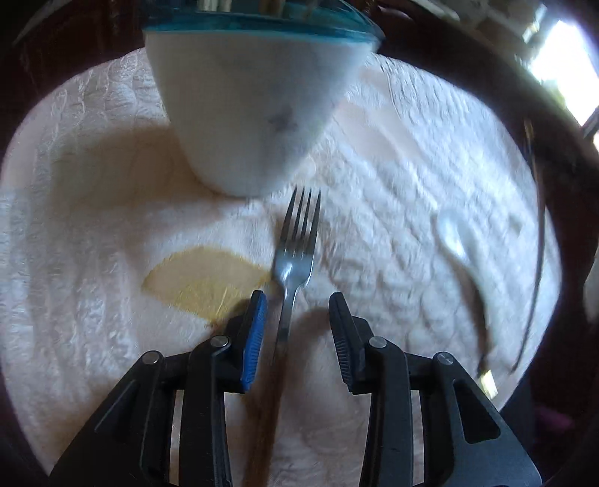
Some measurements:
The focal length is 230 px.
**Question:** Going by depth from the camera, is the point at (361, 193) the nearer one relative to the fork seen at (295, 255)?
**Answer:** No

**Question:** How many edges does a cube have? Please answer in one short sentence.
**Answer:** A cube has twelve edges.

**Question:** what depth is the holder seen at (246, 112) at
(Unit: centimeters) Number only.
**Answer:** 7.9

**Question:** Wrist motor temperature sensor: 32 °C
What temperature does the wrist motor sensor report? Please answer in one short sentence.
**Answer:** The wrist motor sensor reports 32 °C.

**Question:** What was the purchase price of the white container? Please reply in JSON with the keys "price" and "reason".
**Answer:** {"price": null, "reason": "The price of the container cannot be determined from a photograph."}

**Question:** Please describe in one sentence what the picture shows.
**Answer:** A black two-fingered gripper is positioned over a fork on a pale quilted cloth, with a white container with a teal rim behind it and a spoon to the right.

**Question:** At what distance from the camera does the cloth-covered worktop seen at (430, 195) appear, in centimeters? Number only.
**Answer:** 19.6

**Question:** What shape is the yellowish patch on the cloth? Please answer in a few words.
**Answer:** A fan shape

